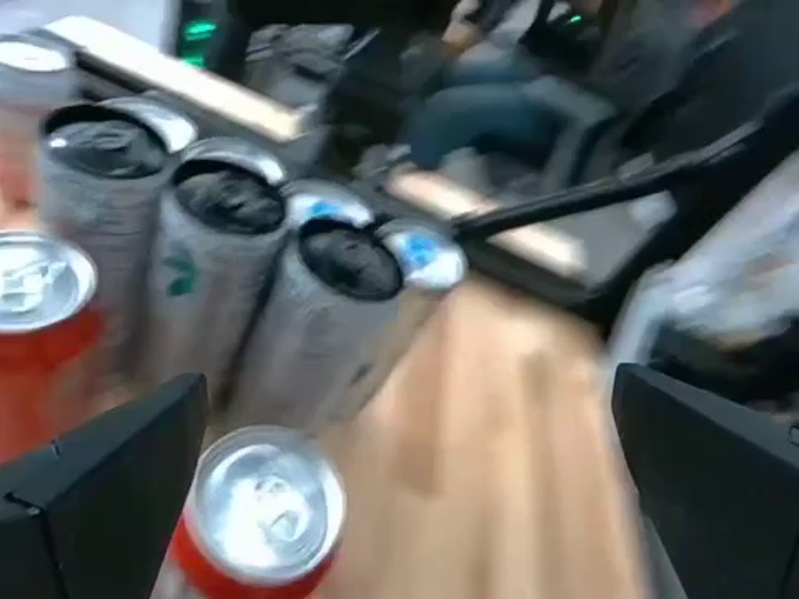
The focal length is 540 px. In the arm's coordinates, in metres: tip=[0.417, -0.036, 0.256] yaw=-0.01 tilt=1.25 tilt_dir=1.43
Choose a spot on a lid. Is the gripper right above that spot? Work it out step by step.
Lid: at (14, 282)
Where the gripper would land: (263, 586)
Offset right in the image ≈ -0.114 m
Offset up in the image ≈ 0.094 m
Image right, in the arm's axes = (cos(yaw), sin(yaw)) = (cos(-0.01), sin(-0.01)) = (1.000, -0.010)
Image up, in the arm's axes = (-sin(yaw), cos(yaw)) = (0.010, 1.000)
Move = offset right · image right + offset up · image up = -0.114 · (1.000, -0.010) + 0.094 · (0.010, 1.000) = (-0.113, 0.095) m
New position = tip + move = (0.417, -0.036) + (-0.113, 0.095) = (0.304, 0.059) m
Distance to move = √((-0.113)² + 0.095²) = 0.148 m
Lined up (within 0.02 m)? 0.148 ≥ 0.02, so no
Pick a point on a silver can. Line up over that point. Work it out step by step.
Silver can: at (328, 315)
Where the gripper would land: (263, 586)
Offset right in the image ≈ 0.008 m
Offset up in the image ≈ 0.101 m
Image right, in the arm's axes = (cos(yaw), sin(yaw)) = (cos(-0.01), sin(-0.01)) = (1.000, -0.010)
Image up, in the arm's axes = (-sin(yaw), cos(yaw)) = (0.010, 1.000)
Move = offset right · image right + offset up · image up = 0.008 · (1.000, -0.010) + 0.101 · (0.010, 1.000) = (0.009, 0.101) m
New position = tip + move = (0.417, -0.036) + (0.009, 0.101) = (0.426, 0.065) m
Distance to move = √(0.009² + 0.101²) = 0.101 m
Lined up already (within 0.02 m)? 0.101 ≥ 0.02, so no
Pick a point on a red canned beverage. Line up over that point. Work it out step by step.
Red canned beverage: at (14, 321)
Where the gripper would land: (263, 586)
Offset right in the image ≈ -0.106 m
Offset up in the image ≈ 0.075 m
Image right, in the arm's axes = (cos(yaw), sin(yaw)) = (cos(-0.01), sin(-0.01)) = (1.000, -0.010)
Image up, in the arm's axes = (-sin(yaw), cos(yaw)) = (0.010, 1.000)
Move = offset right · image right + offset up · image up = -0.106 · (1.000, -0.010) + 0.075 · (0.010, 1.000) = (-0.105, 0.076) m
New position = tip + move = (0.417, -0.036) + (-0.105, 0.076) = (0.312, 0.040) m
Distance to move = √((-0.105)² + 0.076²) = 0.130 m
Lined up already (within 0.02 m)? 0.130 ≥ 0.02, so no
